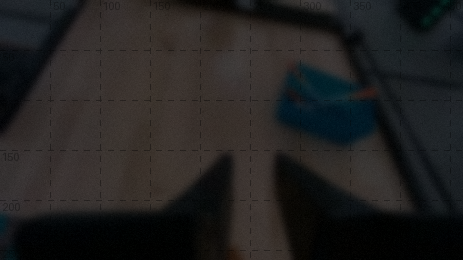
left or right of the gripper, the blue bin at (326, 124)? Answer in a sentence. Pretty sure it's right.
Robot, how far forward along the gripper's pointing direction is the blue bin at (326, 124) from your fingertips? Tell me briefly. 32.9 centimetres along the approach axis.
